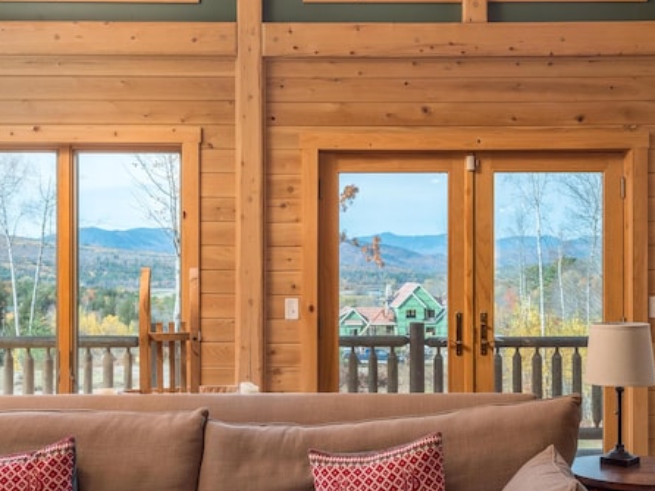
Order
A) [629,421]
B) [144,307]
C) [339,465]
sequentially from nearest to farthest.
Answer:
[339,465] < [144,307] < [629,421]

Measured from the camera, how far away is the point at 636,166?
482cm

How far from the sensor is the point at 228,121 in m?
4.87

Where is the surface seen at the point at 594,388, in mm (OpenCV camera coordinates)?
(1488, 799, 4927)

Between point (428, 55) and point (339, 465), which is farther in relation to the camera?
point (428, 55)

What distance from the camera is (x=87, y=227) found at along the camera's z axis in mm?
5002

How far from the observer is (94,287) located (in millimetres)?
4993

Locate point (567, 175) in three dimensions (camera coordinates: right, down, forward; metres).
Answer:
(1.33, -0.39, 4.94)

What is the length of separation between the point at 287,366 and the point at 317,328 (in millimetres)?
267

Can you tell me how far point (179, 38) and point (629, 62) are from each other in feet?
7.97

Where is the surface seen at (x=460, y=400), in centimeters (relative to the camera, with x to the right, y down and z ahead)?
(43, 50, 287)

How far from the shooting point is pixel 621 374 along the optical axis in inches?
119

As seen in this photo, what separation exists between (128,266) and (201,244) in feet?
1.53

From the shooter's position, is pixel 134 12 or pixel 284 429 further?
pixel 134 12

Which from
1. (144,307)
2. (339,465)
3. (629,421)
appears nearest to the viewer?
(339,465)

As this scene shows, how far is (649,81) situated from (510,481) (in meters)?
3.07

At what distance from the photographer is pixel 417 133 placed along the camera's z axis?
15.9 ft

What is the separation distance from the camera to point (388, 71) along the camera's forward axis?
4.86 meters

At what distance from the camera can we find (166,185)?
4.99 meters

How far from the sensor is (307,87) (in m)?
4.86

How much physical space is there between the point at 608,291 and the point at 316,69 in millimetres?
2010

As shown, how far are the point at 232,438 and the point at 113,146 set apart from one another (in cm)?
268
